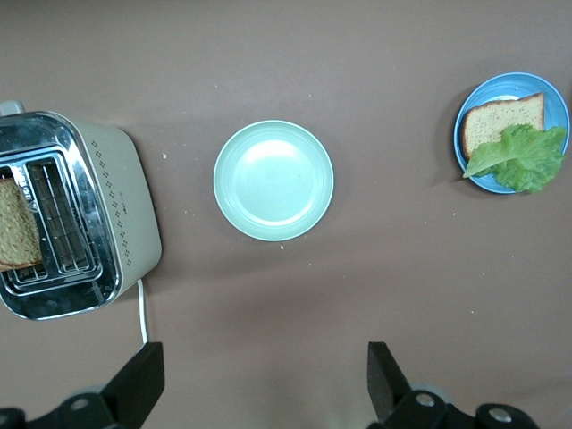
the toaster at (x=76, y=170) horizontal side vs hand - Left
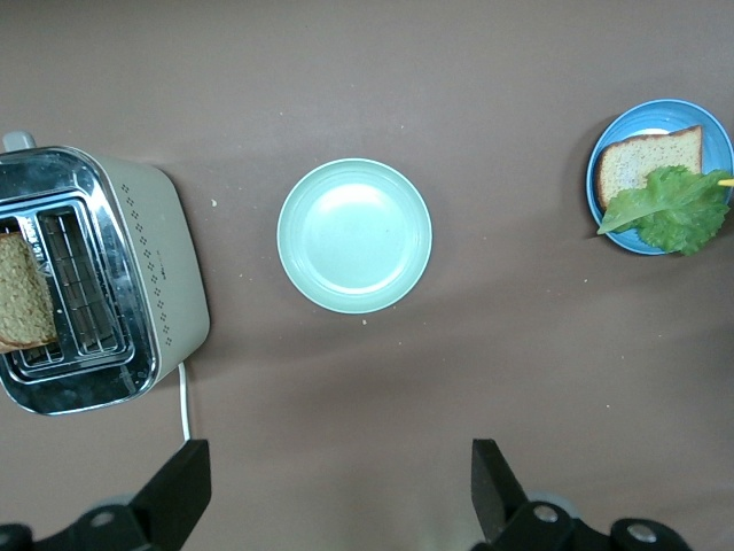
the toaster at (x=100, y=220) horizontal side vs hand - Left
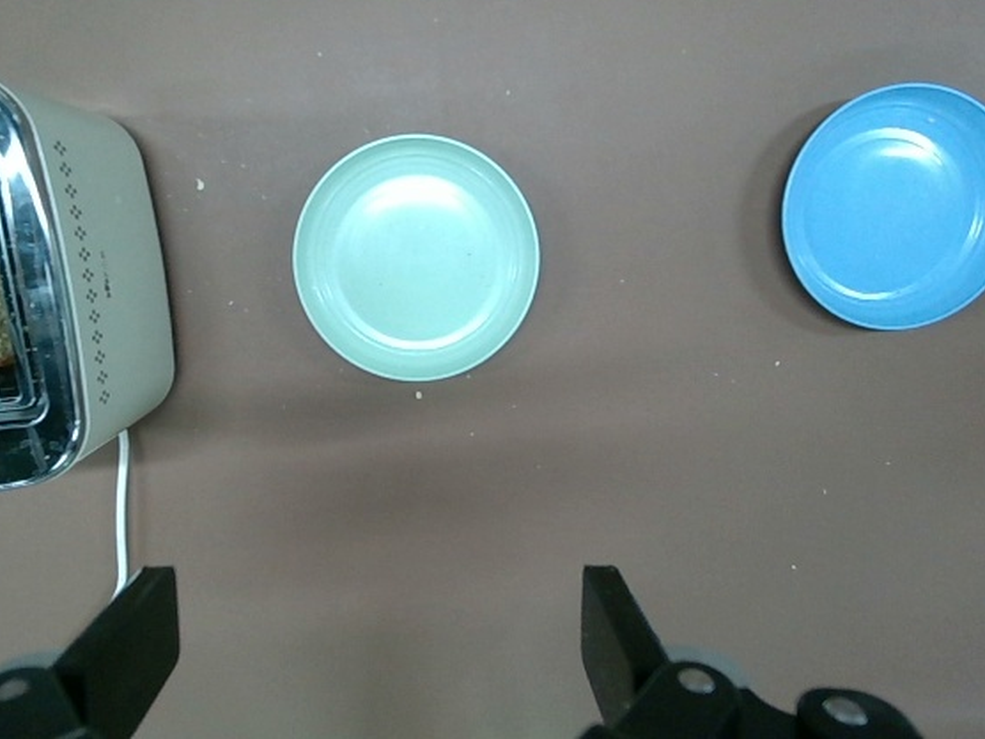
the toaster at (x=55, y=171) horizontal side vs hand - Left
